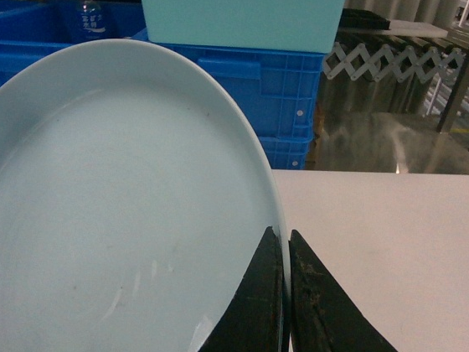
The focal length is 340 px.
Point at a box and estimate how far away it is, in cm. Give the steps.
Position in the image: (195, 7)
Endpoints: (142, 3), (340, 15)
Apparent size = sqrt((340 - 142)**2 + (15 - 3)**2) = 198 px
True size ~ 30.3 cm
Distance from the camera = focal length * true size / apparent size = 340 * 30.3 / 198 = 52.0 cm
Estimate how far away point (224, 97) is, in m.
0.101
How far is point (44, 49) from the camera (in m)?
0.510
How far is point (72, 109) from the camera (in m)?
0.149
